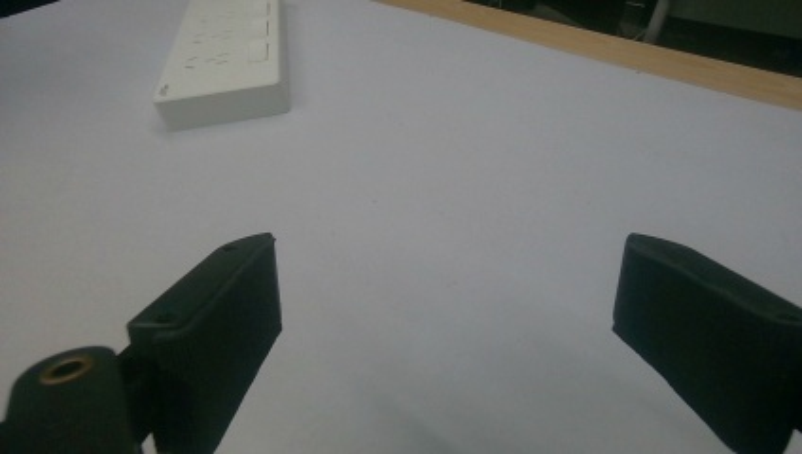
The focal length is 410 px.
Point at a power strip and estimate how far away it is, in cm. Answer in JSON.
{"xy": [224, 86], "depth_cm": 28.0}
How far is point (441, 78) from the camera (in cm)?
31.9
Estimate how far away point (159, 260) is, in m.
0.207
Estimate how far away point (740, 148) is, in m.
0.245
